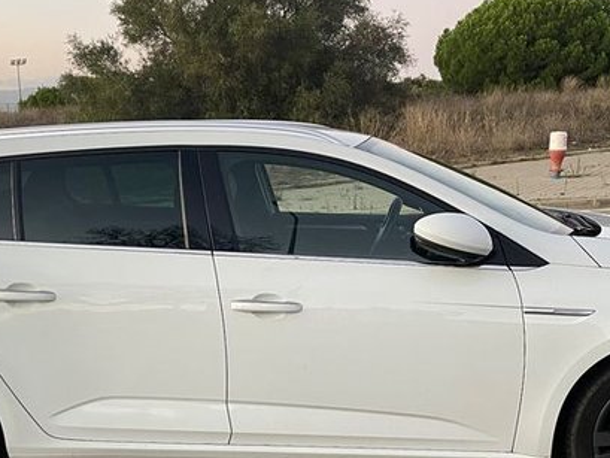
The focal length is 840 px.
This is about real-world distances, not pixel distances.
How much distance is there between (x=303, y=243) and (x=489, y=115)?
21521 millimetres

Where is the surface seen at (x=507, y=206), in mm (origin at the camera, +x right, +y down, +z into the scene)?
(894, -96, 3733)

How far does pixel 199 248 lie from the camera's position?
11.1 ft

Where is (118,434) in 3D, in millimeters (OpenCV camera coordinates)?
(-775, 854, 3416)

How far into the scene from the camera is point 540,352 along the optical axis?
325cm

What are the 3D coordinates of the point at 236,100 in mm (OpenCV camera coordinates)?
(-2113, -3912, 25970)

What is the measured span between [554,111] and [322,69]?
23.4 ft

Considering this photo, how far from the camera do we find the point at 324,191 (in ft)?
12.0

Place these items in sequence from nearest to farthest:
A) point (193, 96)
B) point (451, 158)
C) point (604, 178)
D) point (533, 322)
point (533, 322) < point (604, 178) < point (451, 158) < point (193, 96)

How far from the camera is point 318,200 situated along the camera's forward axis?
373cm

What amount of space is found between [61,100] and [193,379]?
2666 centimetres

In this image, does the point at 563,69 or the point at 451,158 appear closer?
the point at 451,158

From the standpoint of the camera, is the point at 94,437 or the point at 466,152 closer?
the point at 94,437

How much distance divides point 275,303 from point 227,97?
76.1 feet

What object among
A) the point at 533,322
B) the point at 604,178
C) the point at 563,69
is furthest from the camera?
the point at 563,69

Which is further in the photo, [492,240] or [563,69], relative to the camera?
[563,69]

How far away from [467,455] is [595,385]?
0.57 meters

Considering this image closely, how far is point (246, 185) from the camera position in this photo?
3541 millimetres

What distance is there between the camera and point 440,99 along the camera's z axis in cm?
3026

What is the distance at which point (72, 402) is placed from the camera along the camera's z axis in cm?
342

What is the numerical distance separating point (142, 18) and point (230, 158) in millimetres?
24890

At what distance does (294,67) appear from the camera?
84.9ft

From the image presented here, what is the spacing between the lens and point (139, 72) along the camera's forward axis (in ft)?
88.1
